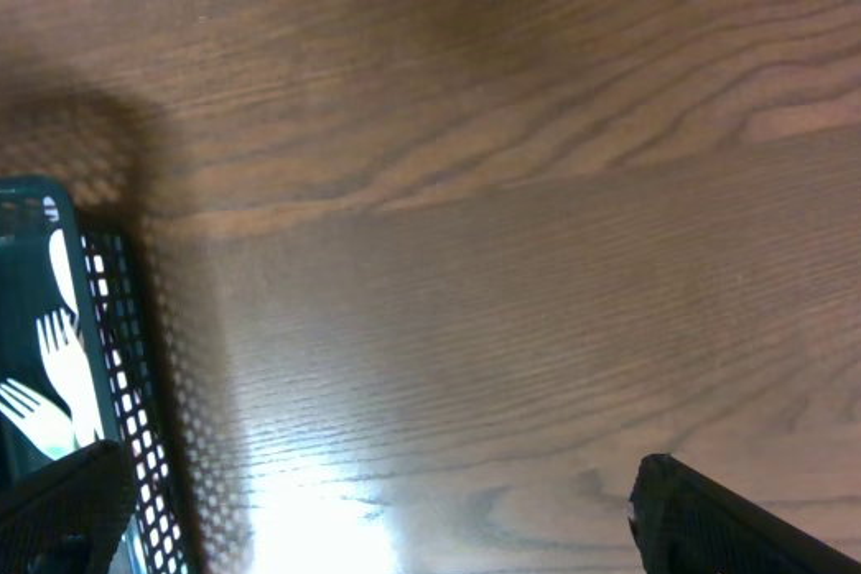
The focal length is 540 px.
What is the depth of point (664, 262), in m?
0.320
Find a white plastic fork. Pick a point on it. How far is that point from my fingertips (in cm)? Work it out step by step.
Where the fingertips would meet: at (377, 489), depth ≈ 9.5 cm
White plastic fork: at (33, 413), depth ≈ 31.5 cm
Forward = object depth - fingertip depth = 31.5 - 9.5 = 22.0 cm
Right of the fingertips ≈ -20.5 cm
Down from the fingertips ≈ 3.6 cm
Distance = sqrt(forward^2 + right^2 + down^2) = sqrt(22.0^2 + (-20.5)^2 + 3.6^2) = 30.3 cm
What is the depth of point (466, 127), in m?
0.318
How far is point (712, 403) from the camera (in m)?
0.324
